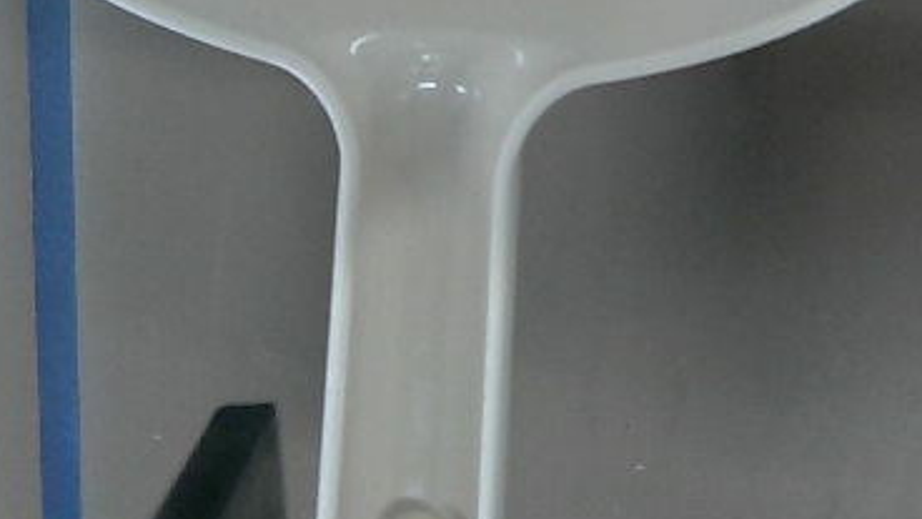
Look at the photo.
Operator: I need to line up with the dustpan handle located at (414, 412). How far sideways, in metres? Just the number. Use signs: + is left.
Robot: 0.03
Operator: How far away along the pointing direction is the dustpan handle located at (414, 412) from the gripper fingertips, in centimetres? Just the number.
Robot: 4
